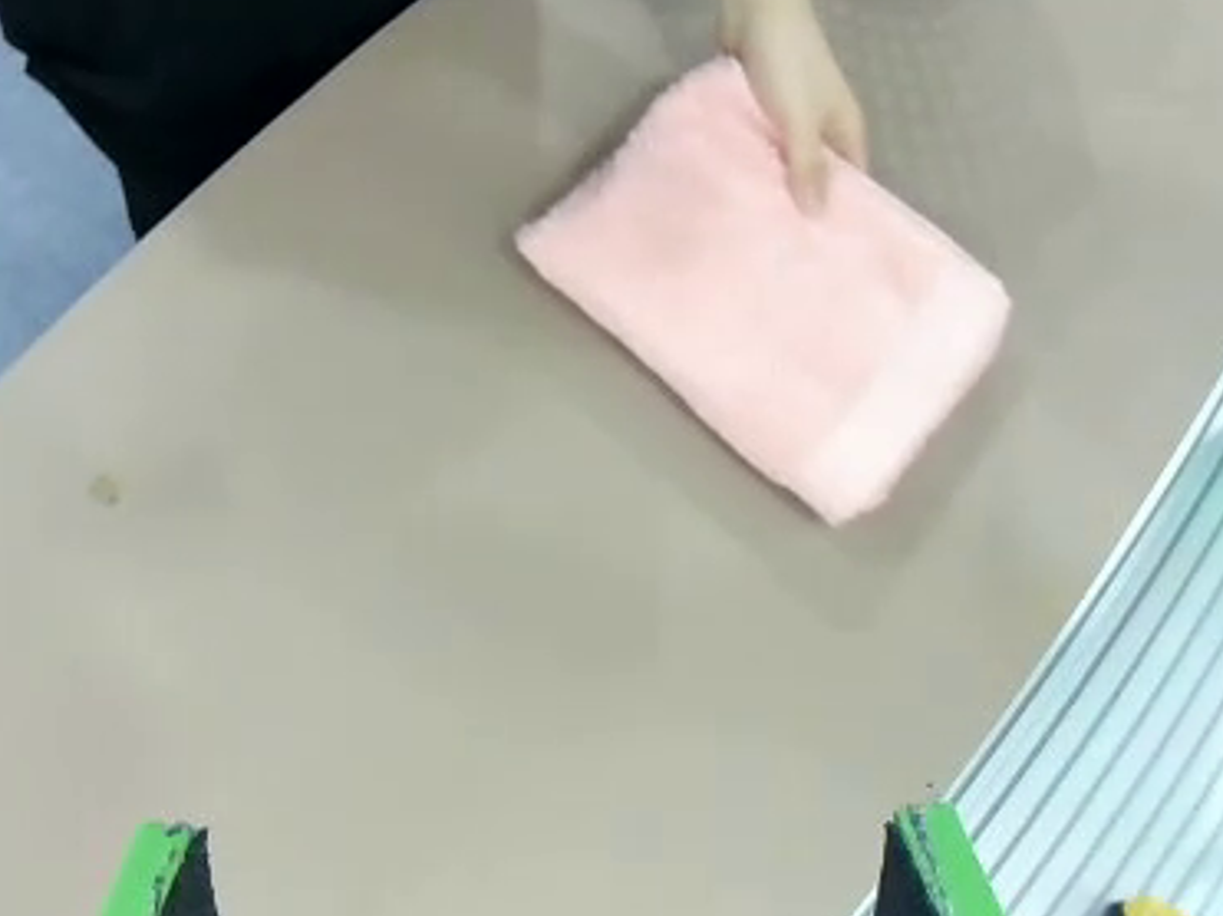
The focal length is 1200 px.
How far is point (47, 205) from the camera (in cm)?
165.8
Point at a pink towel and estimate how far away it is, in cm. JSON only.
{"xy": [825, 337], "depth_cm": 68.3}
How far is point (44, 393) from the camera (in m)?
0.690
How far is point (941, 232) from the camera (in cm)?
77.8
